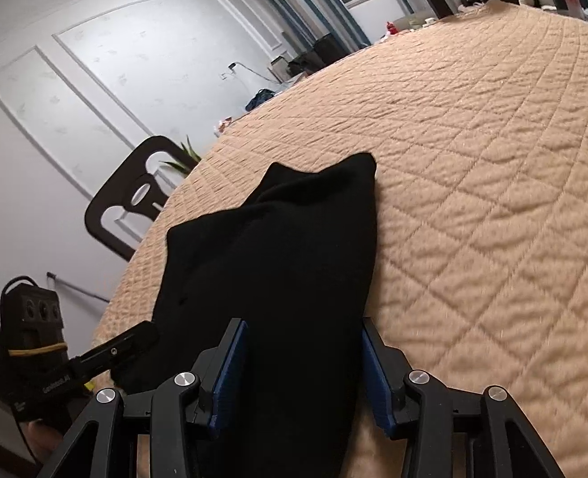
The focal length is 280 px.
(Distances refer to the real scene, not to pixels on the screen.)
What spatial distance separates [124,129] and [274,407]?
193.1cm

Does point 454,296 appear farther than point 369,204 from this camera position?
No

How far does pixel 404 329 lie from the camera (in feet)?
0.36

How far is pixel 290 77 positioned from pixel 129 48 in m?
2.18

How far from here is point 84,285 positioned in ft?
3.77

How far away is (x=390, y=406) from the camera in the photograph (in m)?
0.07

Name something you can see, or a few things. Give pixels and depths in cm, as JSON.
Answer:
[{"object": "pants", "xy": [281, 269], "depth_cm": 14.7}]

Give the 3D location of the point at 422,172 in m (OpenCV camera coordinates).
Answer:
(0.085, -0.045, 0.165)

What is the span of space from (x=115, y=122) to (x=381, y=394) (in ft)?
6.47

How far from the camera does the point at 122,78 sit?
145.9 cm

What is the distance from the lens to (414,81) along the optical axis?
265mm

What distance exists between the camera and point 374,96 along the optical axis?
11.52 inches

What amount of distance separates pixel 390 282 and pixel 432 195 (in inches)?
2.41

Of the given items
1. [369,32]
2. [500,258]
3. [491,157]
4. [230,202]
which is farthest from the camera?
[369,32]

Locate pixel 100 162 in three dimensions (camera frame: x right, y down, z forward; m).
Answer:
(-1.161, -0.477, 1.318)

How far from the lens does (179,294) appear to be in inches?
7.79

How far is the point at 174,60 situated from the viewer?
1.86 metres

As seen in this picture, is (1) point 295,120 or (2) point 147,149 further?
(2) point 147,149
